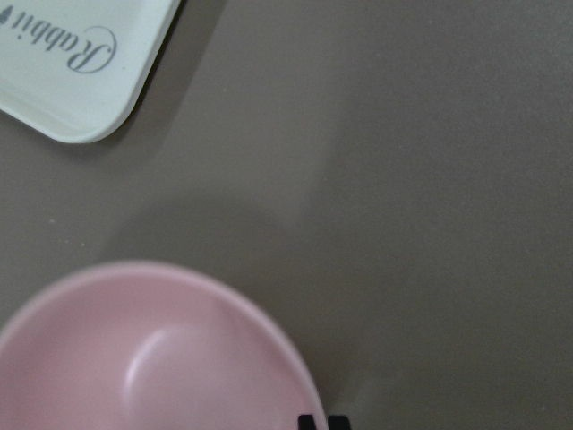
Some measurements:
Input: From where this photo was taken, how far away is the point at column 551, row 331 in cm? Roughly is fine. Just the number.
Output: 16
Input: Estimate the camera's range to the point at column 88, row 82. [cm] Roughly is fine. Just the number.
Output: 22
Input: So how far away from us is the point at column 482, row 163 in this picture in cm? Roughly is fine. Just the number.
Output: 17
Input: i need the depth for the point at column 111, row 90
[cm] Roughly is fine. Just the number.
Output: 22
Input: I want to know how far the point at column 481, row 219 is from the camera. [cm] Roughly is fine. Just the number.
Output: 17
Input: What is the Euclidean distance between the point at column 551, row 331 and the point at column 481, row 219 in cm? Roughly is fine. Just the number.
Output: 5
